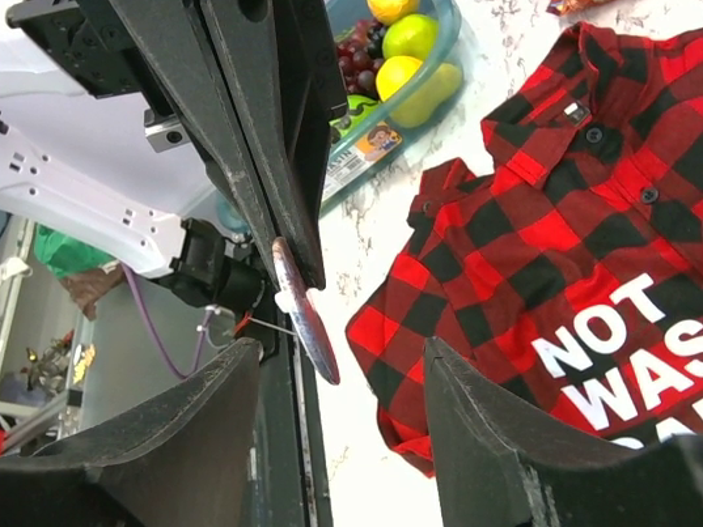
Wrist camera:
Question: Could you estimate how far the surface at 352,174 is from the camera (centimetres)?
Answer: 59.1 centimeters

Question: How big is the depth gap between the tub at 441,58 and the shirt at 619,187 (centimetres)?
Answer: 9.9 centimeters

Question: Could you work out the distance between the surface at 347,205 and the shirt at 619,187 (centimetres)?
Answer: 31.6 centimeters

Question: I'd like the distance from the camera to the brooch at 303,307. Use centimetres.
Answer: 13.0 centimeters

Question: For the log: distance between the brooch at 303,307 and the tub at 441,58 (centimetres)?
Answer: 42.8 centimeters

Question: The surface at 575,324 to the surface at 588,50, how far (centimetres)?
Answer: 20.8 centimeters

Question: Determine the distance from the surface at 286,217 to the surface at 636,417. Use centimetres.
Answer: 30.5 centimeters

